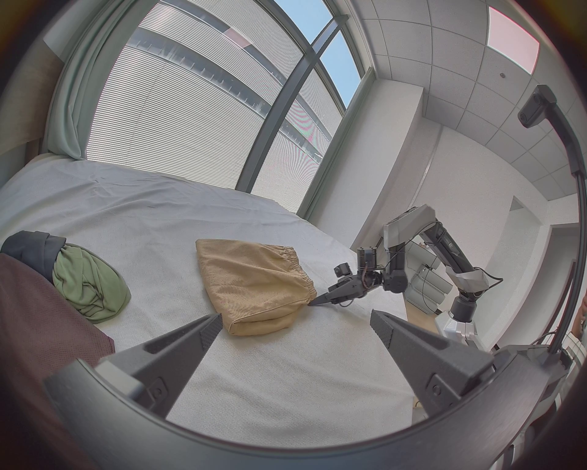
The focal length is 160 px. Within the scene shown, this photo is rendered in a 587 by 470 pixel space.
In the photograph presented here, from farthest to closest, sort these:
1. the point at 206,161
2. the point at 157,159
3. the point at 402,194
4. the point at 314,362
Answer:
the point at 402,194 → the point at 206,161 → the point at 157,159 → the point at 314,362

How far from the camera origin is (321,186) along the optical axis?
215.3 cm

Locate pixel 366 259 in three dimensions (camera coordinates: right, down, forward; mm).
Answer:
(189, 64, 387)

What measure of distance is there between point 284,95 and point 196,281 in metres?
1.690

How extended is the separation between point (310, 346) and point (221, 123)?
145.6cm

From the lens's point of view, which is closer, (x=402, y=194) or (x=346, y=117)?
(x=346, y=117)

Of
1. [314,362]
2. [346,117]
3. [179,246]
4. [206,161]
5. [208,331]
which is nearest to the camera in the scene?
[208,331]

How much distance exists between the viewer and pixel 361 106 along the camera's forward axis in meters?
1.817

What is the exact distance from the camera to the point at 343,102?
5.899 feet

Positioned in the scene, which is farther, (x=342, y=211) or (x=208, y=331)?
(x=342, y=211)

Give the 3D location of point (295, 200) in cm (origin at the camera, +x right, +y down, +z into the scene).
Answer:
(3.1, -47.4, 210.4)

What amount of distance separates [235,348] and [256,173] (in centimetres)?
146.6

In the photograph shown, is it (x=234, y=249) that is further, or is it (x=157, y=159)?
(x=157, y=159)

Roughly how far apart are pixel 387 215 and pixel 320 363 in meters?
2.704

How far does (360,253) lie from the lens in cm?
39.5

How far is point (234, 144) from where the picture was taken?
47.90 inches

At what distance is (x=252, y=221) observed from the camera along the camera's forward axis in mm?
744

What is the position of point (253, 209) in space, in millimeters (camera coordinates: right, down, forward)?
(-249, -164, 964)

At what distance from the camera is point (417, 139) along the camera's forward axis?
203.9 centimetres

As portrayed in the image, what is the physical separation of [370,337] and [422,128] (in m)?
3.410

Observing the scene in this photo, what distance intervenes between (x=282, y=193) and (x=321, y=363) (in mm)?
1813

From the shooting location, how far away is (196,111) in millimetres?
816

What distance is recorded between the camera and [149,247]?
26.7 cm
